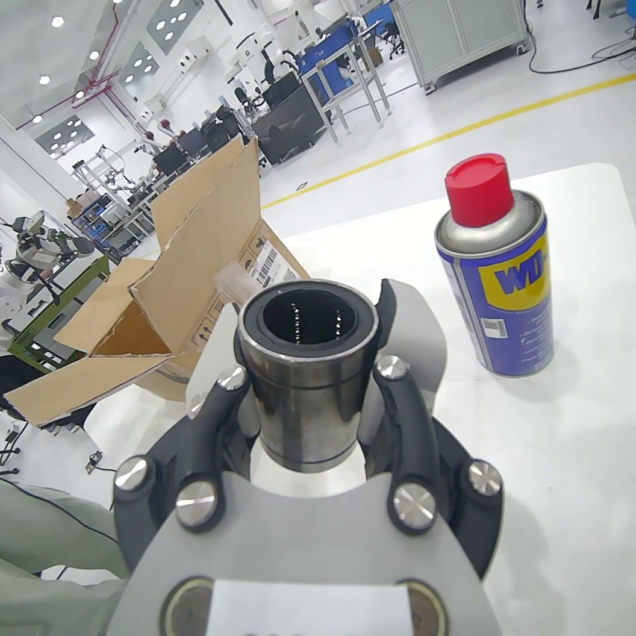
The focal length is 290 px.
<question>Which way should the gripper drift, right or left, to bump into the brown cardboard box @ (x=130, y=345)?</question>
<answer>Left</answer>
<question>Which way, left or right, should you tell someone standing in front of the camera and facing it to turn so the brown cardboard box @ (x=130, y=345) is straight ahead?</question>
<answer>Right</answer>
